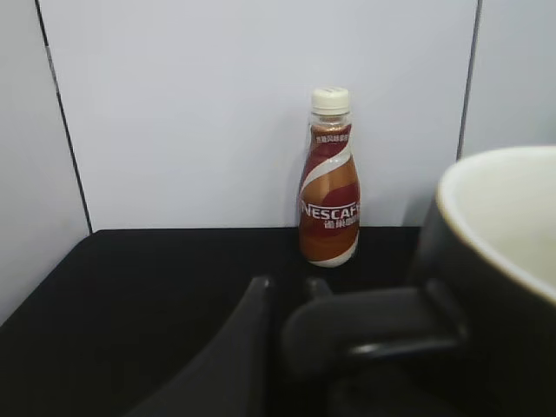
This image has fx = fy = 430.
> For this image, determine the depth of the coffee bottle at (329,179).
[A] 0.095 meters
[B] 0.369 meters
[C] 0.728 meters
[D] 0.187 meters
[B] 0.369 meters
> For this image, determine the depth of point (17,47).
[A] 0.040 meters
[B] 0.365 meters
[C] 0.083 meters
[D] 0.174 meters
[B] 0.365 meters
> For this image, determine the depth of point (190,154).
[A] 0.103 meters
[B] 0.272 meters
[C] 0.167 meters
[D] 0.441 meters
[D] 0.441 meters
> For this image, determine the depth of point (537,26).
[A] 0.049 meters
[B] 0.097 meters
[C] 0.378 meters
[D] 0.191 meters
[C] 0.378 meters
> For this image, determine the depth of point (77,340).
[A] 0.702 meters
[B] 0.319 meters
[B] 0.319 meters
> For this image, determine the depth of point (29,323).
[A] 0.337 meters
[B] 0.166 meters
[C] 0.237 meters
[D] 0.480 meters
[A] 0.337 meters
